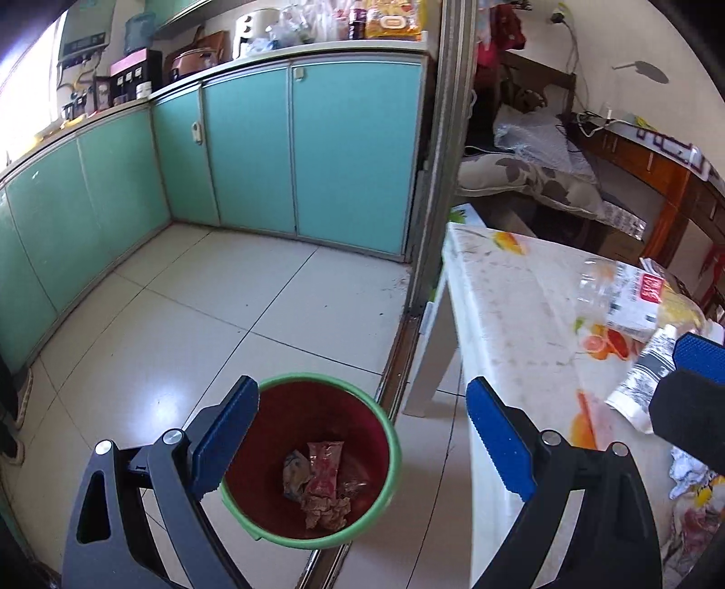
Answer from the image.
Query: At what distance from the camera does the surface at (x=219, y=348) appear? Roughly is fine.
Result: 71 cm.
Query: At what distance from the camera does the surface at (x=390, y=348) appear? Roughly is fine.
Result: 75 cm.
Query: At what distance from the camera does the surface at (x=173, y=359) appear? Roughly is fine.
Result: 67 cm.
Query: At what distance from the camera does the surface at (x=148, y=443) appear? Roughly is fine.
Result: 47 cm.
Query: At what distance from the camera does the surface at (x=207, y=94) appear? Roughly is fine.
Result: 72 cm.
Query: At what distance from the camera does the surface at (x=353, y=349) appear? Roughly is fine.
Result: 74 cm.
